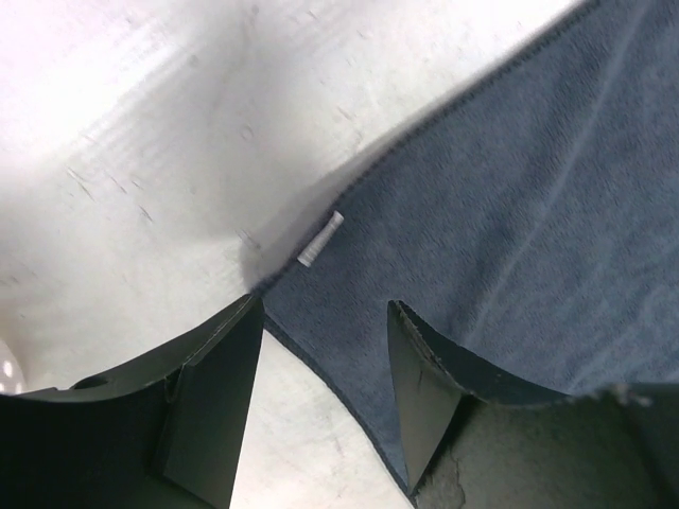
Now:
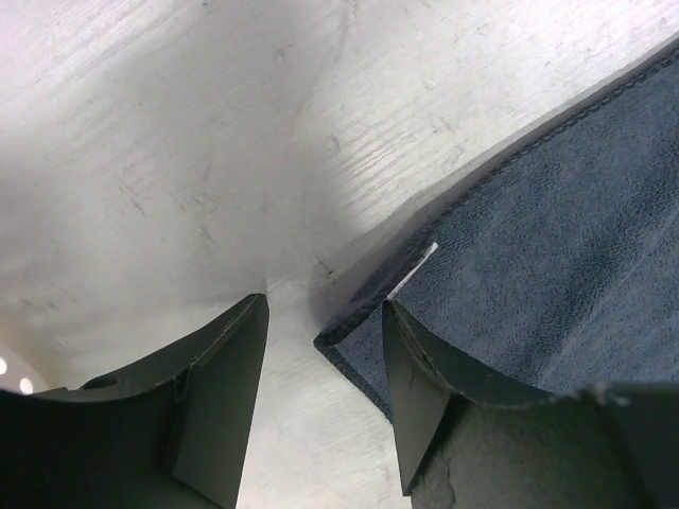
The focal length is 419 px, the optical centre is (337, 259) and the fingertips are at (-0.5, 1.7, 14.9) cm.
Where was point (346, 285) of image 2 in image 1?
[273, 258]
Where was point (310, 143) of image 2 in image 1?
[228, 133]
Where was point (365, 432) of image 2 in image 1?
[310, 401]
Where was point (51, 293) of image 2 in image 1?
[13, 268]
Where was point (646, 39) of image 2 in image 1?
[507, 38]
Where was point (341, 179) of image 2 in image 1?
[258, 163]
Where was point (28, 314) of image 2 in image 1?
out of view
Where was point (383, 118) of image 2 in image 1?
[288, 110]
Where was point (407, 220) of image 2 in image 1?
[321, 197]
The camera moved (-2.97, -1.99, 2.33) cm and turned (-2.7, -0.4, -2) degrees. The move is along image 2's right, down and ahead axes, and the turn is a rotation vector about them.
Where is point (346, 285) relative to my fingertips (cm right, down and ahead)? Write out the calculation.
Match in image 1: (273, 258)
Lens distortion: small
Without the rotation = (273, 258) rotated by (2.7, 0.4, 2) degrees = (276, 236)
Parallax in x = 276 - 346 = -70 px
Pixels from centre = 276 - 337 = -61 px
Depth = (focal length × move right - pixels from centre × move ahead) / parallax = (419 × (-2.97) - (-61) × 2.33) / (-70) = (-1244.43 - (-142.13)) / (-70) = -1102.3 / (-70) = 15.7 cm
Right of the camera = (x - centre x) × depth / focal length = (346 - 337) × 15.7 / 419 = 0.3 cm
Down from the camera = (y - centre y) × depth / focal length = (285 - 259) × 15.7 / 419 = 1.0 cm
From the fingertips = (right, down, depth) - fingertips = (0.3, 1.0, 15.7) - (-0.5, 1.7, 14.9) = (0.8, -0.7, 0.8) cm
Would closing now pinch that exact spot? maybe
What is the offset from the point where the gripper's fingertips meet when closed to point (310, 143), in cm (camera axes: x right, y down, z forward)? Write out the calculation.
Match in image 1: (228, 133)
Lens distortion: small
Without the rotation = (228, 133) rotated by (2.7, 0.4, 2) degrees = (234, 108)
Parallax in x = 234 - 310 = -76 px
Pixels from centre = 234 - 337 = -103 px
Depth = (focal length × move right - pixels from centre × move ahead) / parallax = (419 × (-2.97) - (-103) × 2.33) / (-76) = (-1244.43 - (-239.99)) / (-76) = -1004.44 / (-76) = 13.2 cm
Right of the camera = (x - centre x) × depth / focal length = (310 - 337) × 13.2 / 419 = -0.9 cm
Down from the camera = (y - centre y) × depth / focal length = (143 - 259) × 13.2 / 419 = -3.7 cm
From the fingertips = (right, down, depth) - fingertips = (-0.9, -3.7, 13.2) - (-0.5, 1.7, 14.9) = (-0.4, -5.4, -1.7) cm
Would closing now pinch that exact spot? no
